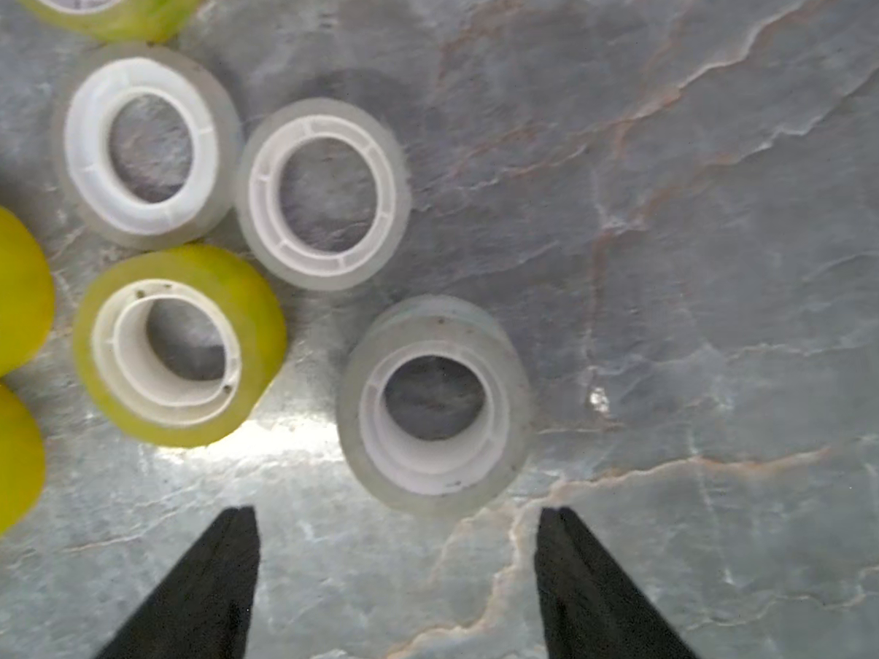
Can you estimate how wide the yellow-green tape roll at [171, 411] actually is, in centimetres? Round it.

The yellow-green tape roll at [171, 411]: about 5 centimetres.

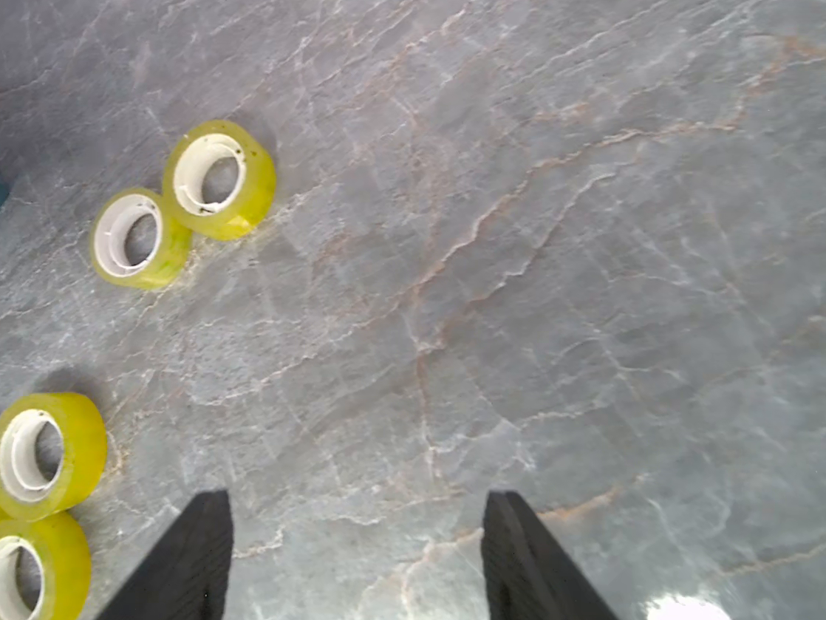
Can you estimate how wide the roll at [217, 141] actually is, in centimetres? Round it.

The roll at [217, 141]: about 5 centimetres.

